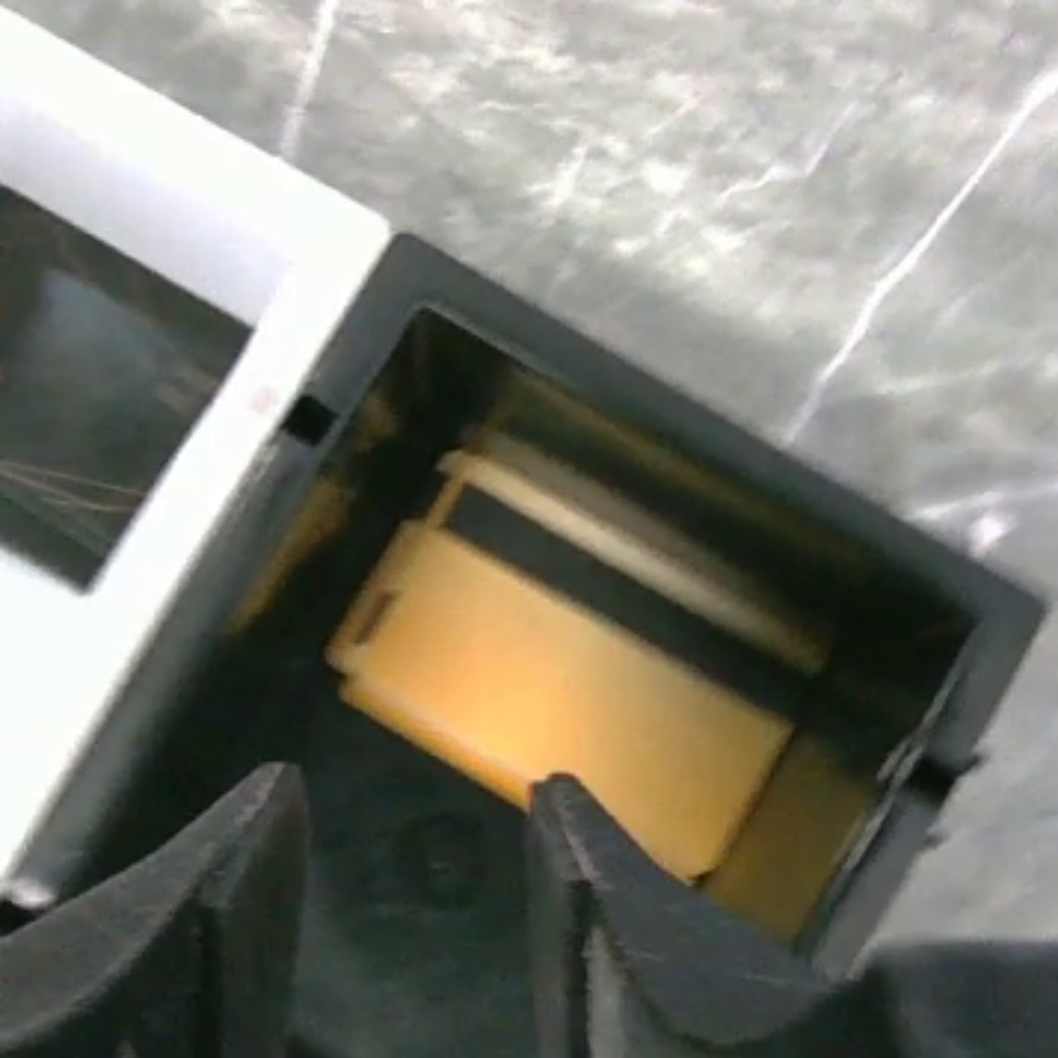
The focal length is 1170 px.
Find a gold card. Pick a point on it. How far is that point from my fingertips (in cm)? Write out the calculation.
Where the fingertips would meet: at (436, 784), depth ≈ 14.9 cm
Gold card: at (469, 659), depth ≈ 24.7 cm
Ahead = object depth - fingertip depth = 24.7 - 14.9 = 9.8 cm
Right of the fingertips ≈ 0.5 cm
Down from the fingertips ≈ -1.5 cm
Total distance = sqrt(ahead^2 + right^2 + down^2) = sqrt(9.8^2 + 0.5^2 + (-1.5)^2) = 9.9 cm
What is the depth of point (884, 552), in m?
0.187
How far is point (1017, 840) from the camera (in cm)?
25.7
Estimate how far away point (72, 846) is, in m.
0.176
